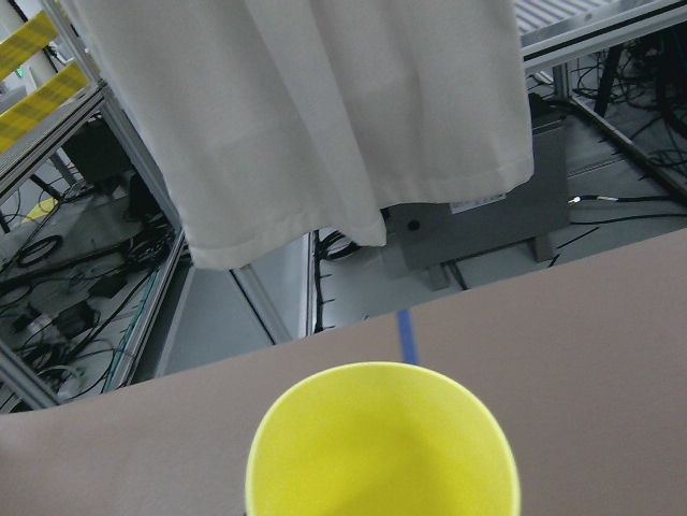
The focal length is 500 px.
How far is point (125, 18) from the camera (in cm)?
77.5
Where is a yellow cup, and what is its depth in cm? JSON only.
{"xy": [373, 438], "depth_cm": 18.6}
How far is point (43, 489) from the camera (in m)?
0.371
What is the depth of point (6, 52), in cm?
157.3
